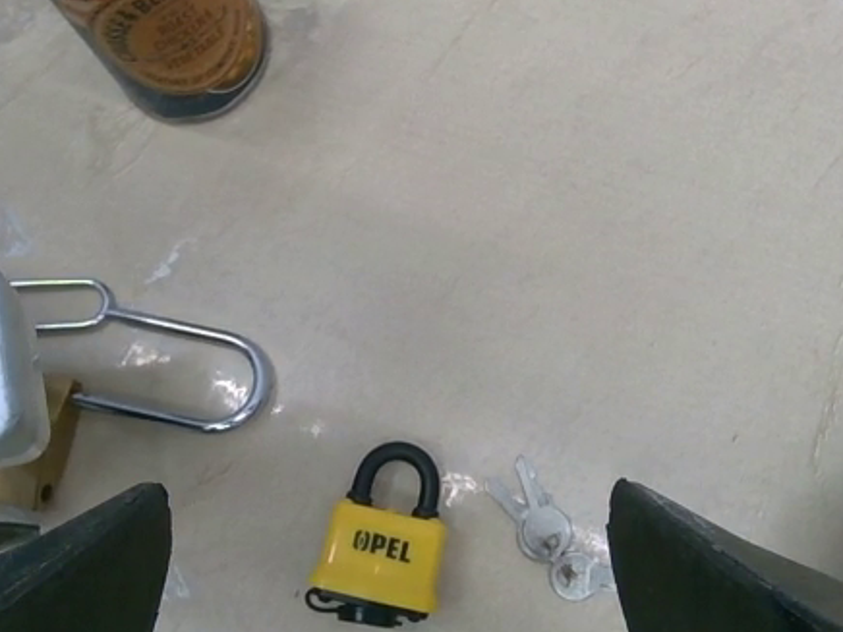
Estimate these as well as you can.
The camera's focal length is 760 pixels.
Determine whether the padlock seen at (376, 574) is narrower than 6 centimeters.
yes

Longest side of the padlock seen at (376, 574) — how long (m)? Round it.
It's about 0.07 meters long.

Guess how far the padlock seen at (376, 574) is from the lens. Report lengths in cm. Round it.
Looks like 28 centimeters.

